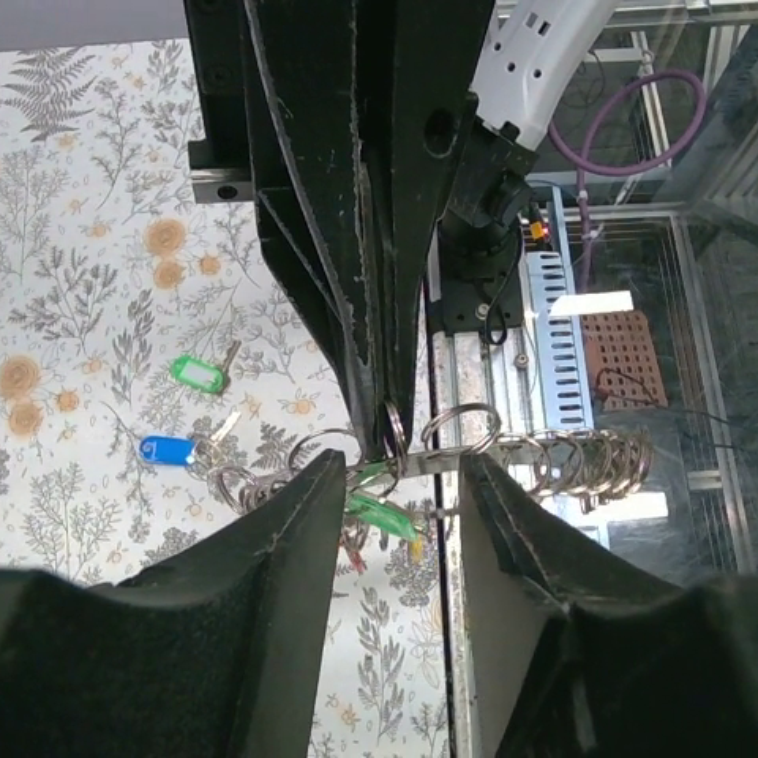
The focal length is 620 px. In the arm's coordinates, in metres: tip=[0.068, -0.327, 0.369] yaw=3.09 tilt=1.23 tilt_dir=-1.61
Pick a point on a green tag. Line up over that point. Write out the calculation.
Green tag: at (193, 371)
Spot straight below the gripper: (416, 569)
Gap right in the image ≈ -0.194 m
Gap up in the image ≈ 0.165 m
Image right, in the arm's axes = (cos(yaw), sin(yaw)) = (cos(3.09), sin(3.09)) = (-0.999, 0.052)
Image up, in the arm's axes = (-sin(yaw), cos(yaw)) = (-0.052, -0.999)
Move = gap right * image right + gap up * image up = -0.194 * (-0.999, 0.052) + 0.165 * (-0.052, -0.999) = (0.185, -0.175) m
Goal = tip + move = (0.068, -0.327) + (0.185, -0.175) = (0.253, -0.502) m
Length of the move = sqrt(0.185^2 + (-0.175)^2) = 0.255 m
Already lined up (within 0.02 m)? 0.255 >= 0.02, so no
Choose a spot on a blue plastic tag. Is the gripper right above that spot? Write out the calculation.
Blue plastic tag: at (168, 450)
Spot straight below the gripper: (416, 569)
Gap right in the image ≈ -0.205 m
Gap up in the image ≈ 0.094 m
Image right, in the arm's axes = (cos(yaw), sin(yaw)) = (cos(3.09), sin(3.09)) = (-0.999, 0.052)
Image up, in the arm's axes = (-sin(yaw), cos(yaw)) = (-0.052, -0.999)
Move = gap right * image right + gap up * image up = -0.205 * (-0.999, 0.052) + 0.094 * (-0.052, -0.999) = (0.200, -0.105) m
Goal = tip + move = (0.068, -0.327) + (0.200, -0.105) = (0.268, -0.432) m
Length of the move = sqrt(0.200^2 + (-0.105)^2) = 0.226 m
Lined up (within 0.02 m)? 0.226 >= 0.02, so no
